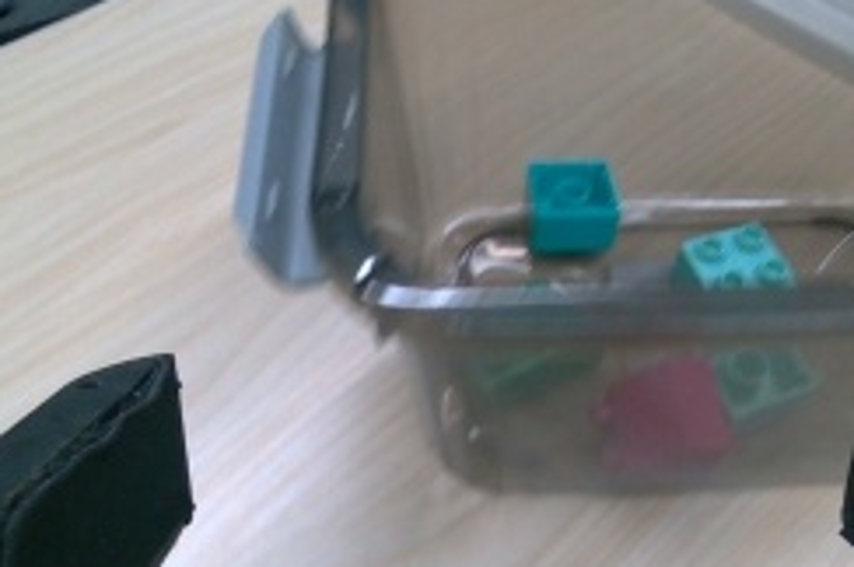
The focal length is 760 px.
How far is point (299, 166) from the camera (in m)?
0.193
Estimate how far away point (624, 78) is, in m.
0.280
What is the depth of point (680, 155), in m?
0.305
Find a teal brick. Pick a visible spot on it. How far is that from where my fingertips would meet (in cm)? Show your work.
Where the fingertips would meet: pixel (512, 404), depth ≈ 11.4 cm
Teal brick: pixel (572, 204), depth ≈ 29.2 cm
Ahead = object depth - fingertip depth = 29.2 - 11.4 = 17.8 cm
Right of the fingertips ≈ 3.8 cm
Down from the fingertips ≈ -6.5 cm
Distance = √(ahead² + right² + down²) = √(17.8² + 3.8² + (-6.5)²) = 19.3 cm
